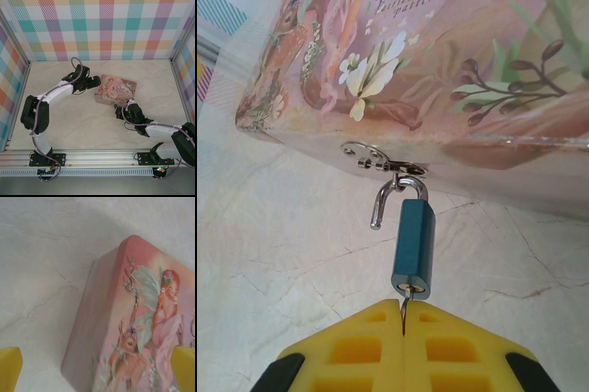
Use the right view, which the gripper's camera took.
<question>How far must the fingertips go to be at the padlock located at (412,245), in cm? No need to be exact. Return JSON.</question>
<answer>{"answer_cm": 2}</answer>
